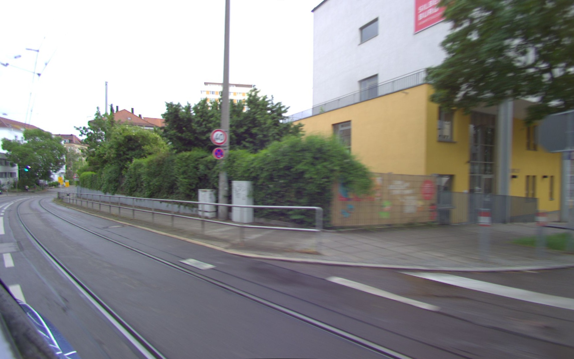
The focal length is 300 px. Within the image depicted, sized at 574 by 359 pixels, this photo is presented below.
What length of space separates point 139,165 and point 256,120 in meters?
10.1

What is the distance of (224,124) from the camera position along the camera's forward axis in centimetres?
1296

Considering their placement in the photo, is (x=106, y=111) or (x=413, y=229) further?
(x=106, y=111)

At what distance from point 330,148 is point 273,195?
247 cm

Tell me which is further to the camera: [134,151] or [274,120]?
[134,151]

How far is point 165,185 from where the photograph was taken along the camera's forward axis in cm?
1556

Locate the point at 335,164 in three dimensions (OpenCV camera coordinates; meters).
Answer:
(1.47, -0.36, 8.24)

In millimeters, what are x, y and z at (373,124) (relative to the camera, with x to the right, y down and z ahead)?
(5103, -2991, 16811)

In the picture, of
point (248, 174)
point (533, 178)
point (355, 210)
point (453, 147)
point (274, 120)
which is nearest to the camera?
point (355, 210)

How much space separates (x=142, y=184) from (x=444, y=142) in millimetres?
16536

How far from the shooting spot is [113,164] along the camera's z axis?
25.7 metres

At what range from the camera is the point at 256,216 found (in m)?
10.3

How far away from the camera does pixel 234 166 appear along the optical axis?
11122 mm

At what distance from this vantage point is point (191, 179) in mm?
13218

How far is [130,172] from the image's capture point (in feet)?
65.0

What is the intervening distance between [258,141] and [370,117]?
7.41 meters

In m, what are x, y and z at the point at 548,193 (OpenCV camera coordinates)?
(18.29, 0.98, 20.50)

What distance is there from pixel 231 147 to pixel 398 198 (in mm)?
6773

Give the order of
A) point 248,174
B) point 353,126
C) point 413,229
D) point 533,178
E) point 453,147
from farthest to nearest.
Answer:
point 533,178 → point 353,126 → point 453,147 → point 248,174 → point 413,229

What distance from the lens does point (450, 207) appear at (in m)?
11.0

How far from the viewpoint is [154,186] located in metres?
16.9

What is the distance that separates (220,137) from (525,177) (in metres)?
19.3

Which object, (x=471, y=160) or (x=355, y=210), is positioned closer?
(x=355, y=210)
